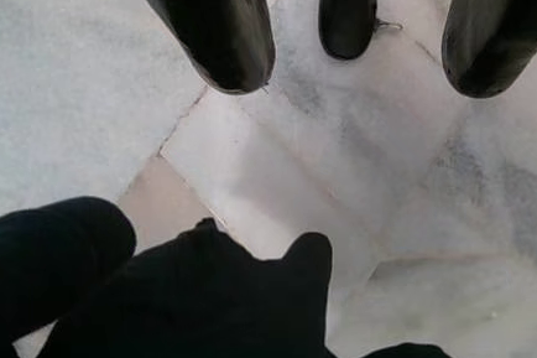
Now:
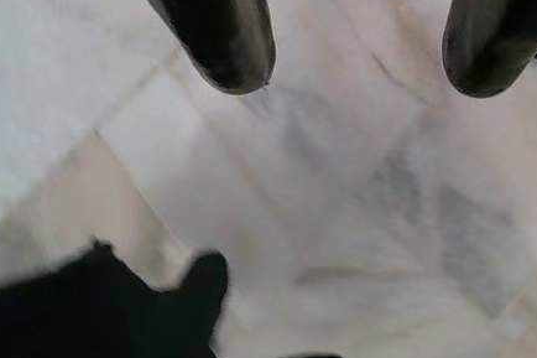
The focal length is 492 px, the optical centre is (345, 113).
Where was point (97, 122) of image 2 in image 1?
[157, 143]
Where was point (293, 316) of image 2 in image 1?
[374, 313]
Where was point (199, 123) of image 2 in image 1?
[256, 131]
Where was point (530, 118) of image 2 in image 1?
out of view
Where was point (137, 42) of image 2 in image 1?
[187, 61]
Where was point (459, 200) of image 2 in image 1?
[523, 174]
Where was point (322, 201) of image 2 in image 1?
[387, 193]
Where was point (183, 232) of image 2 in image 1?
[255, 242]
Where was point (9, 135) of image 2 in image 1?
[75, 167]
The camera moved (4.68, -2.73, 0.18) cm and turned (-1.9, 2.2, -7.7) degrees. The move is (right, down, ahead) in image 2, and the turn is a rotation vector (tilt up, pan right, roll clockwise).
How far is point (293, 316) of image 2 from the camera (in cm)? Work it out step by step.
Same point in image 1: (374, 313)
Lens distortion: small
With the camera's turn undone = (374, 313) rotated by (1.9, -2.2, 7.7) degrees = (329, 295)
Disparity in x = 329 - 293 = 36 px
Pixels from centre = 329 - 345 = -16 px
Depth = (focal length · move right - pixels from centre · move ahead) / disparity = (492 · 4.68 - (-16) · 0.18) / 36 = (2302.56 - (-2.88)) / 36 = 2305.44 / 36 = 64.0 cm
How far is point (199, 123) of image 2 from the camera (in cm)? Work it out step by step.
Same point in image 1: (256, 131)
Lens distortion: small
With the camera's turn undone = (256, 131) rotated by (1.9, -2.2, 7.7) degrees = (236, 101)
Disparity in x = 236 - 199 = 37 px
Pixels from centre = 236 - 345 = -109 px
Depth = (focal length · move right - pixels from centre · move ahead) / disparity = (492 · 4.68 - (-109) · 0.18) / 37 = (2302.56 - (-19.62)) / 37 = 2322.18 / 37 = 62.8 cm
